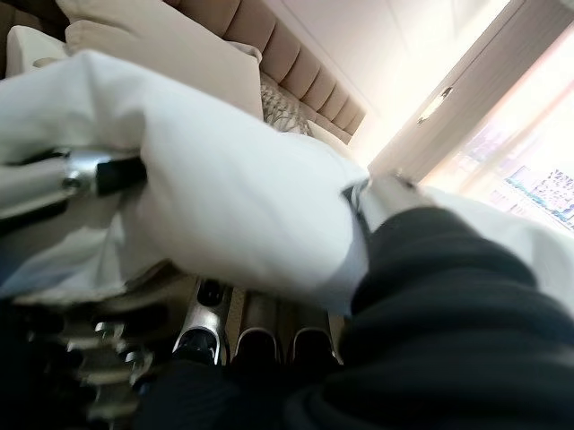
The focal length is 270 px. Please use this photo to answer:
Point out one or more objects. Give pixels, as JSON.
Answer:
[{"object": "padded headboard", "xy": [297, 67]}]

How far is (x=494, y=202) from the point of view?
202.0cm
